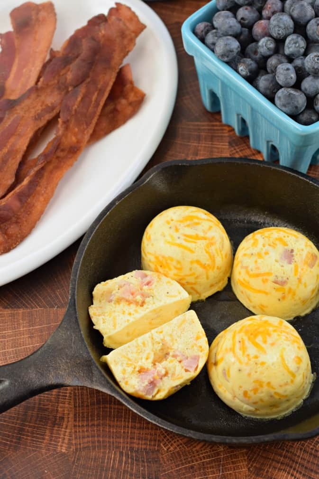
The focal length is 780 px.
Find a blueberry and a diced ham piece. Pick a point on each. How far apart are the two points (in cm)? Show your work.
Blueberry: at (290, 100), depth ≈ 43.3 cm
Diced ham piece: at (148, 381), depth ≈ 39.5 cm
Gap across the image ≈ 16.8 cm
Depth gap = 43.3 - 39.5 = 3.8 cm
Total distance = √(gap across the image² + depth gap²) = √(16.8² + 3.8²) = 17.2 cm
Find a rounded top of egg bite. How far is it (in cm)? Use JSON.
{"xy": [260, 367], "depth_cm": 39.0}
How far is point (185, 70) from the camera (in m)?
0.550
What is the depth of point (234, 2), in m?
0.468
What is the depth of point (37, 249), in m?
0.466
